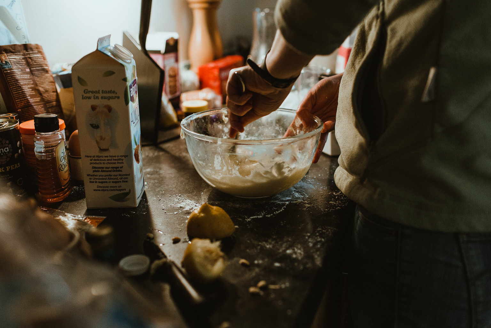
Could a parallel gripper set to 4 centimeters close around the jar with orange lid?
No
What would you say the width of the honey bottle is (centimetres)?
Around 4.8 centimeters
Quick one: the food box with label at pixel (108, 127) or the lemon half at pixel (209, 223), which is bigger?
The food box with label
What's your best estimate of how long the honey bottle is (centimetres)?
Around 13.2 centimeters
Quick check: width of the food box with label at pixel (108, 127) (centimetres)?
Around 8.5 centimeters
